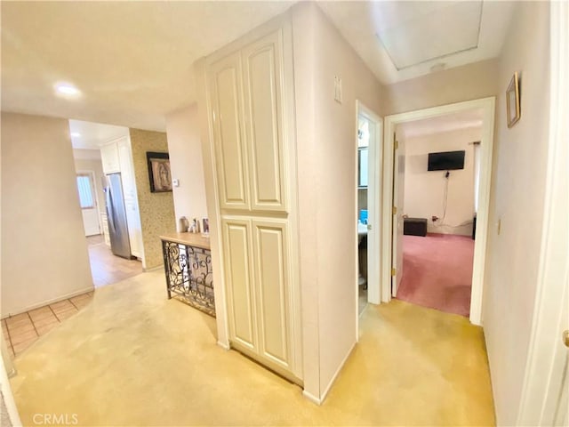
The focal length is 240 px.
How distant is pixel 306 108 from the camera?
1.31m

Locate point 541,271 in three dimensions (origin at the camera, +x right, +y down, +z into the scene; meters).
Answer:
(0.91, 0.21, 0.83)

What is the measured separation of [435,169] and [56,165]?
707 cm

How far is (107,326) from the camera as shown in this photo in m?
2.49

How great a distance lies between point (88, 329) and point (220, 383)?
173cm

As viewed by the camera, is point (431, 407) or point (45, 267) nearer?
point (431, 407)

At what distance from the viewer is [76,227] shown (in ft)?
10.7

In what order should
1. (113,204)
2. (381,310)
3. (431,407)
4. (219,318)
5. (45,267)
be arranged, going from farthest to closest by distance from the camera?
(113,204)
(45,267)
(381,310)
(219,318)
(431,407)

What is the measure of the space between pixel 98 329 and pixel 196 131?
2.41 m

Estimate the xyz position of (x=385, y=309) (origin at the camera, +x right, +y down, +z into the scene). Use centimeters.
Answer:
(110, 104, 257)

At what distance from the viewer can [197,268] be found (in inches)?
118

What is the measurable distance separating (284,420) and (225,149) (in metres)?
1.80

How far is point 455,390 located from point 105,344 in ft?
9.39

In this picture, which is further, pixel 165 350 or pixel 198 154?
pixel 198 154

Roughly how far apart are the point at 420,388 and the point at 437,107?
7.60ft

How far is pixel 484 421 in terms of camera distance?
1363mm

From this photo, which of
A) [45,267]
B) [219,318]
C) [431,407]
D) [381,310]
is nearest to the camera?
[431,407]

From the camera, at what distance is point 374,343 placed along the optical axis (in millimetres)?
2061

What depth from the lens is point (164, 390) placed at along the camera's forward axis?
1.68 m

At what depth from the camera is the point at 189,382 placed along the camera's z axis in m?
1.74

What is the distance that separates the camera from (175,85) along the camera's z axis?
2.29m

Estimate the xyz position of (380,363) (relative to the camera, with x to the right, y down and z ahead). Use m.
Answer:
(0.74, 1.16, 1.84)

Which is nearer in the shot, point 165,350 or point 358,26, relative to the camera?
point 358,26
